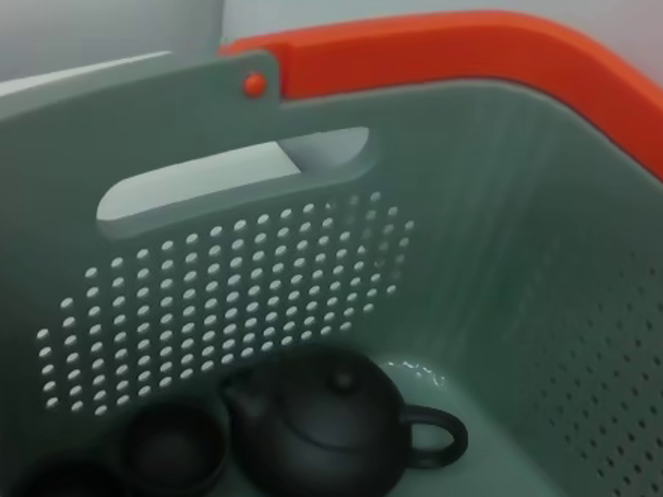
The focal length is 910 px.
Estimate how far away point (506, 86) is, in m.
0.335
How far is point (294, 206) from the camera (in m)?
0.343
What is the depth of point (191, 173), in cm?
53.8
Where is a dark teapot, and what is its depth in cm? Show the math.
Pixel: (323, 422)
Endpoints: (244, 472), (398, 390)
Span in pixels = √((398 - 244)² + (472 - 390)²) = 174 px
True span ≈ 7.1 cm
Depth = focal length × true span / span in pixels = 910 × 7.1 / 174 = 37.1 cm
